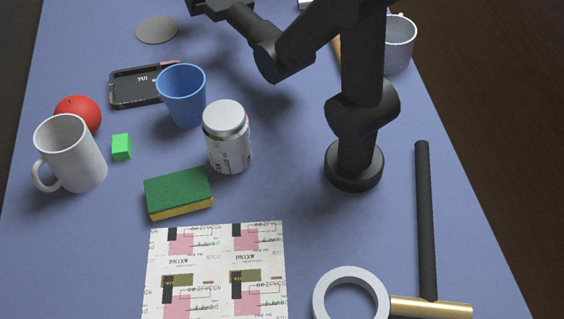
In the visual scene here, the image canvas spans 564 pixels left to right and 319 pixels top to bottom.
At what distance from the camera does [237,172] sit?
2.809 ft

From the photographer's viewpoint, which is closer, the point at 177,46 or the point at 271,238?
the point at 271,238

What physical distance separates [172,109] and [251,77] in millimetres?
197

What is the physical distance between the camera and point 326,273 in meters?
0.726

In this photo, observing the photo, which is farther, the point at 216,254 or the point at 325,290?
the point at 216,254

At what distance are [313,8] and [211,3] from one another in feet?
1.064

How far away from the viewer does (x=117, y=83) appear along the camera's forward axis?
1000mm

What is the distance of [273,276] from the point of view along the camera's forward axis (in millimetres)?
751

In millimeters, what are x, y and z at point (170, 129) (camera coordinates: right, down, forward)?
(-206, -55, 928)

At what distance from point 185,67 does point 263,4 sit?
33.6 centimetres

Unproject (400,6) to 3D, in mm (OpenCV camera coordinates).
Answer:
(377, -489, 1600)

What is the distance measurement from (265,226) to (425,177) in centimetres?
27.4

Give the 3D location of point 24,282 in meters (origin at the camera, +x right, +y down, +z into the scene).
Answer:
(-0.388, 0.185, 0.756)

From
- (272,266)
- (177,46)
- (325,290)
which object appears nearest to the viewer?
(325,290)

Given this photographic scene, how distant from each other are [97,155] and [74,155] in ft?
0.178

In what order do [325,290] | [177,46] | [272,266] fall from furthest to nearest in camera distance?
[177,46]
[272,266]
[325,290]

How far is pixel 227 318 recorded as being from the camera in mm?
715

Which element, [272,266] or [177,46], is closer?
[272,266]

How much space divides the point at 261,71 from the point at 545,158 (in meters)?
0.558

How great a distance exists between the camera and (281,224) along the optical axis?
2.636 ft

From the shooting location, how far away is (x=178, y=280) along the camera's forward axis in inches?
29.56

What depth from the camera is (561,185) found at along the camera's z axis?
911 mm

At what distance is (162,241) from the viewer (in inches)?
31.13
